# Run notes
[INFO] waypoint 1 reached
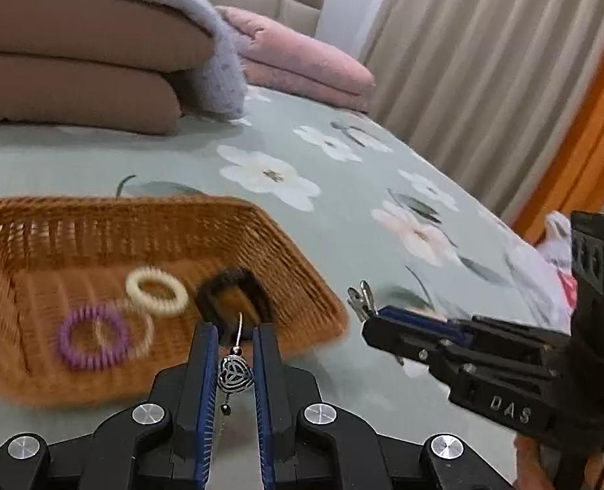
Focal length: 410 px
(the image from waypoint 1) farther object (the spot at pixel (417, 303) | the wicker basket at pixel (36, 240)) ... the spot at pixel (417, 303)
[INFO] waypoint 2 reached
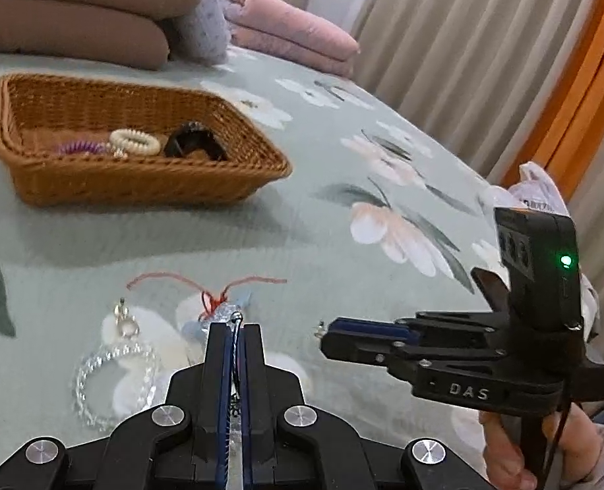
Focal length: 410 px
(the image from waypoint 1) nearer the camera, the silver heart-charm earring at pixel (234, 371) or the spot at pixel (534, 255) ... the silver heart-charm earring at pixel (234, 371)
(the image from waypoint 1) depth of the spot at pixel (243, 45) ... 1274 mm
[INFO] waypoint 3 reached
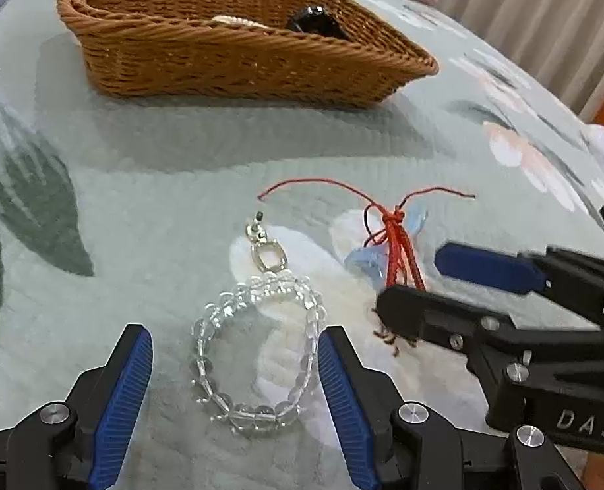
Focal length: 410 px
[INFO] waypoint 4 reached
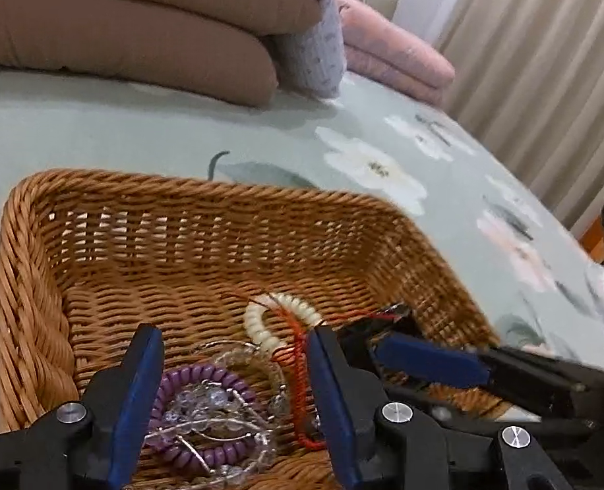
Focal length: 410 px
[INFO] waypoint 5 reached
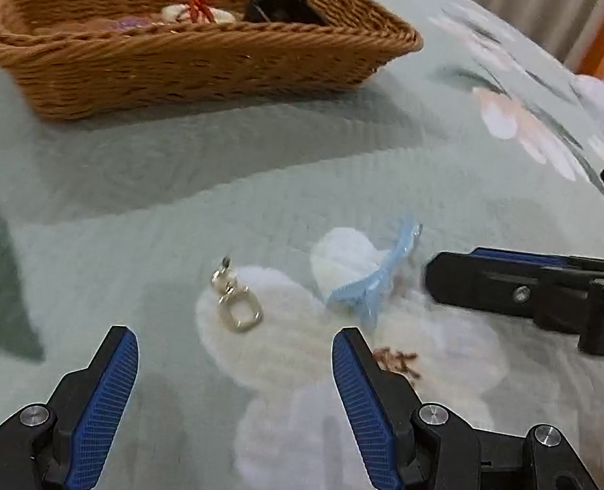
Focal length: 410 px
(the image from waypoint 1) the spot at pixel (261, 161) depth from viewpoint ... 742 mm
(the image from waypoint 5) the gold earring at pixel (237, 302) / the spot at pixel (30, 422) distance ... 99 mm
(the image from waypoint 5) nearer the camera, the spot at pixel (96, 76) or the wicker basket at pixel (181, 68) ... the spot at pixel (96, 76)
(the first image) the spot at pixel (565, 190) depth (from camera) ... 1523 mm
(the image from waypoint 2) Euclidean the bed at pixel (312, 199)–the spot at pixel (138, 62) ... 456 mm
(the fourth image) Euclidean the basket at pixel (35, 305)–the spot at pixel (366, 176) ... 477 mm
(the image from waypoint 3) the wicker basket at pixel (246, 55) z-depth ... 227 mm
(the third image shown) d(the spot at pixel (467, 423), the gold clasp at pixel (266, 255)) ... 121 mm
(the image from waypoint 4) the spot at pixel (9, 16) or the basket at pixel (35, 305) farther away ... the spot at pixel (9, 16)
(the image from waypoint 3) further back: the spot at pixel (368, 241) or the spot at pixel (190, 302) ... the spot at pixel (368, 241)
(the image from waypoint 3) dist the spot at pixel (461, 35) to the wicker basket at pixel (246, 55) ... 1155 mm
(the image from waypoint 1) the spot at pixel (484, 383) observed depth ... 155 mm
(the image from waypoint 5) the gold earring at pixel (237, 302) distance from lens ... 157 mm
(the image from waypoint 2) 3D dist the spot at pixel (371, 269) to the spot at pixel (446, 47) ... 1919 mm
